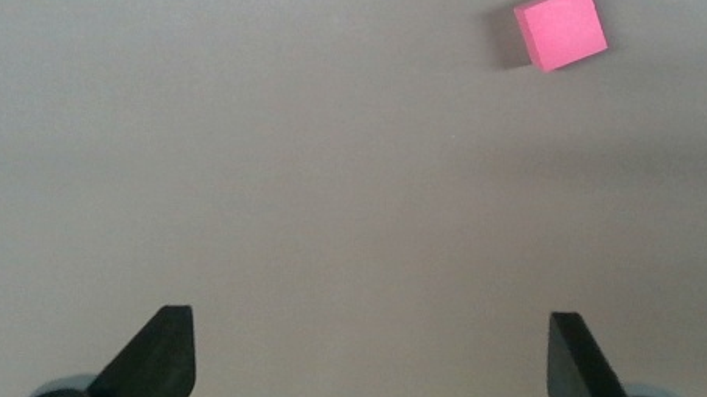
- In the wrist view, how should the gripper be shifted to sit in line with the pink cube at (558, 24)?
- Just 14.0 centimetres right and 11.1 centimetres up.
- How far ahead of your fingertips is the pink cube at (558, 24), counting only the way the gripper faces?
- 37.6 centimetres ahead.
